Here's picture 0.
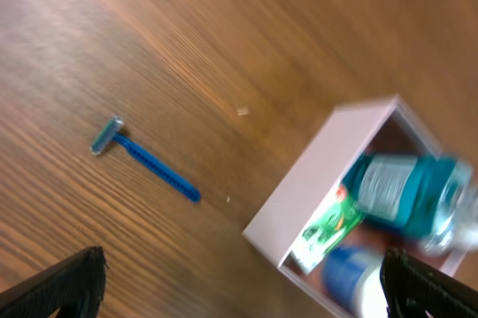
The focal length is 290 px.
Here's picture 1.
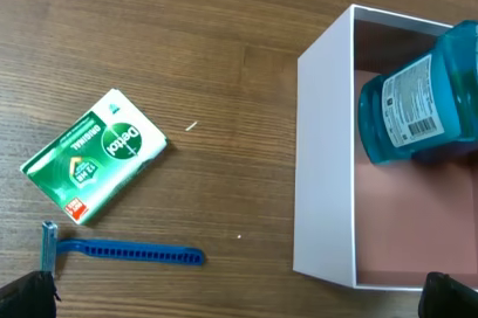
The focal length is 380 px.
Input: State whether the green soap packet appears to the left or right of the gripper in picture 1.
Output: left
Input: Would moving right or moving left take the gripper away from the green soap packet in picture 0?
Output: left
